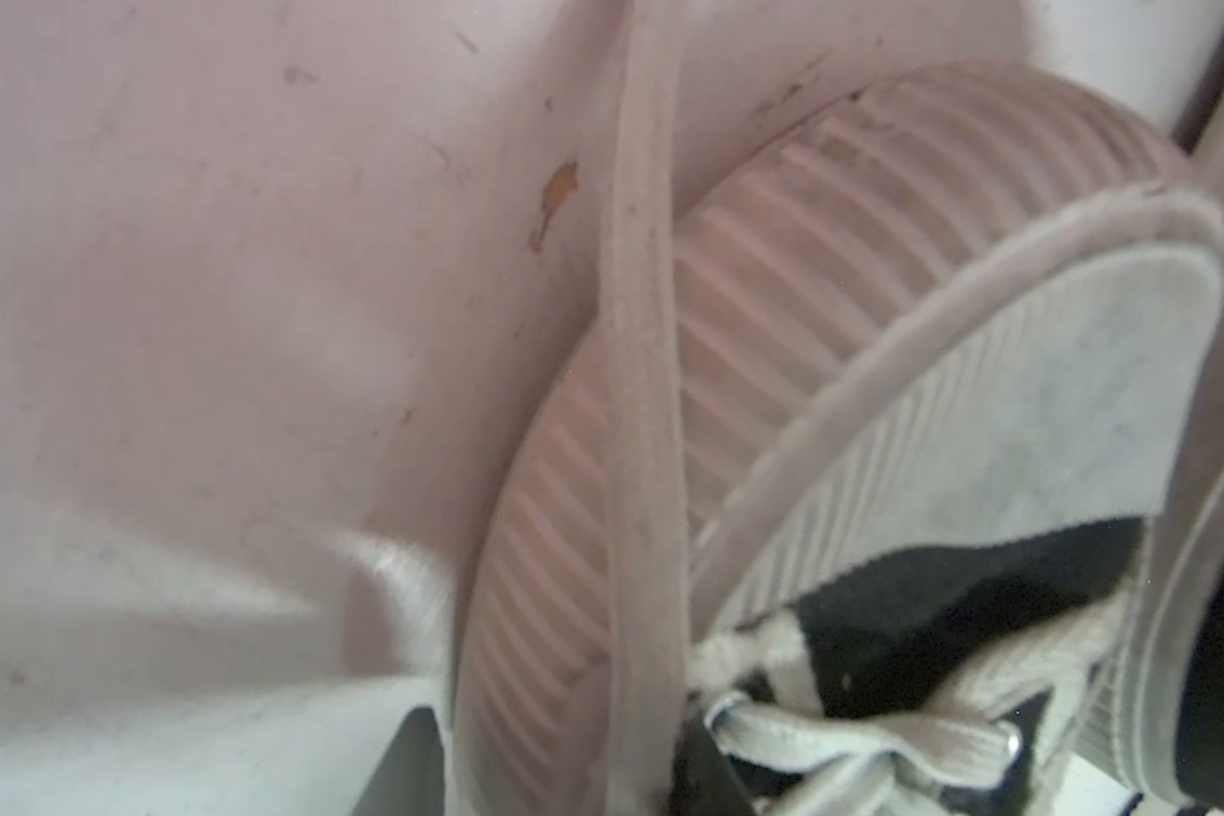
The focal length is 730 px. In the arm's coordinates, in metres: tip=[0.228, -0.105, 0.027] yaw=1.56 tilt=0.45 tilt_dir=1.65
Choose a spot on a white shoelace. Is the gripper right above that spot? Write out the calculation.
White shoelace: pixel (865, 815)
Going straight down, the gripper lands at: (539, 754)
Offset right in the picture ≈ 0.040 m
Offset up in the picture ≈ -0.011 m
Picture right, in the arm's axes = (cos(yaw), sin(yaw)) = (cos(1.56), sin(1.56)) = (0.011, 1.000)
Picture up, in the arm's axes = (-sin(yaw), cos(yaw)) = (-1.000, 0.011)
Move = offset right × picture right + offset up × picture up = 0.040 × (0.011, 1.000) + (-0.011) × (-1.000, 0.011) = (0.011, 0.040) m
Goal = tip + move = (0.228, -0.105) + (0.011, 0.040) = (0.239, -0.065) m
Distance to move = √(0.011² + 0.040²) = 0.041 m
Lined up (within 0.02 m)? 0.041 ≥ 0.02, so no
